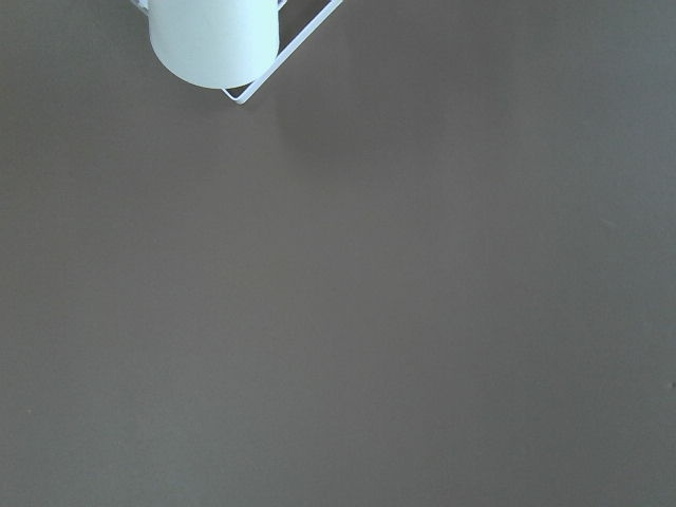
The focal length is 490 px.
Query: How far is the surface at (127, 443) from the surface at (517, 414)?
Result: roughly 30.0 cm
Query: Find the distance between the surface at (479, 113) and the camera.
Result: roughly 36.2 cm
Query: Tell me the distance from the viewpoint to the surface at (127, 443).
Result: roughly 38.0 cm
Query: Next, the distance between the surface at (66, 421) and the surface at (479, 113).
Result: roughly 39.3 cm
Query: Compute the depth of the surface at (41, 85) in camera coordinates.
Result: roughly 37.0 cm
